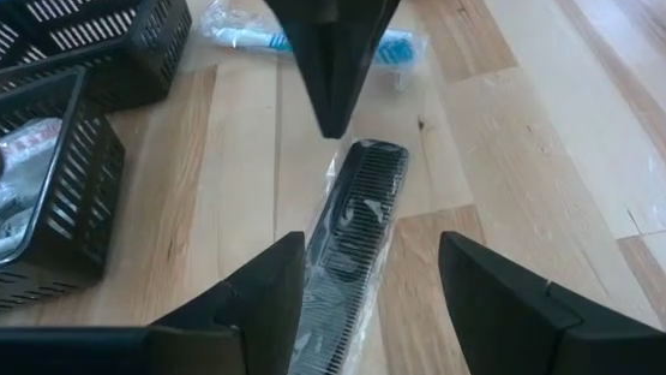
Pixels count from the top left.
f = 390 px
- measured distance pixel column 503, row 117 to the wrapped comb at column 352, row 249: 98 millimetres
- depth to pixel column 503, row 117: 186 millimetres
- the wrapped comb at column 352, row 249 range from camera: 169 millimetres
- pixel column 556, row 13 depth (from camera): 215 millimetres
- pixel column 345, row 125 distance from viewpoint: 182 millimetres
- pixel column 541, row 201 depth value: 159 millimetres
